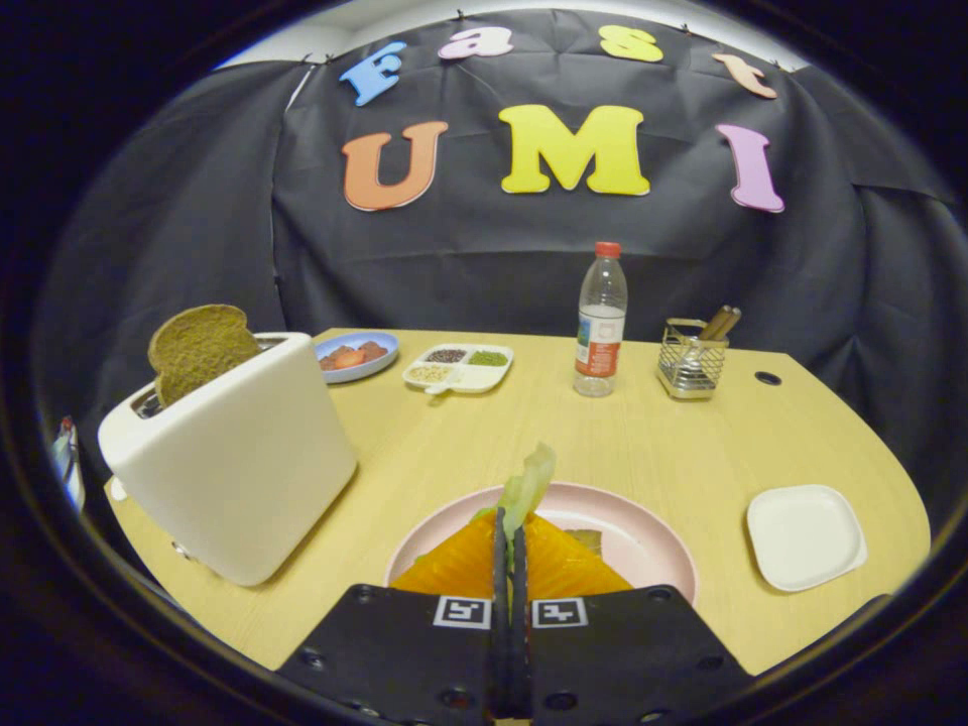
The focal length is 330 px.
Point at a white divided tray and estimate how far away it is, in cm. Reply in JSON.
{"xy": [471, 379], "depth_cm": 47.7}
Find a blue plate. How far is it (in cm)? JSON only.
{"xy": [337, 376], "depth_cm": 46.3}
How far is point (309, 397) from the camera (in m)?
0.22
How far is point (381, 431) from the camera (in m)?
0.37
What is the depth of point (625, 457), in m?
0.33
